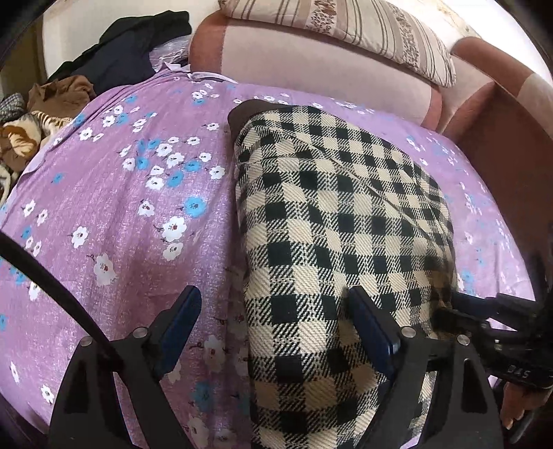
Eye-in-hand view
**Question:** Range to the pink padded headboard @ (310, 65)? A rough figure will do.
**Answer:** The pink padded headboard @ (310, 65) sits about 41 centimetres away.

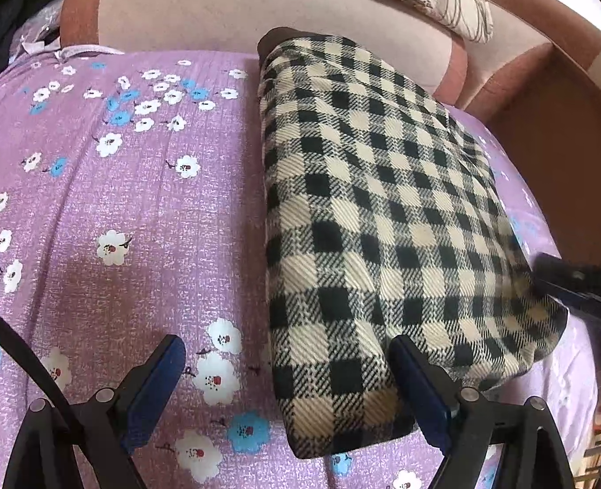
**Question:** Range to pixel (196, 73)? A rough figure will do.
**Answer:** Pixel (196, 73) sits about 26 centimetres away.

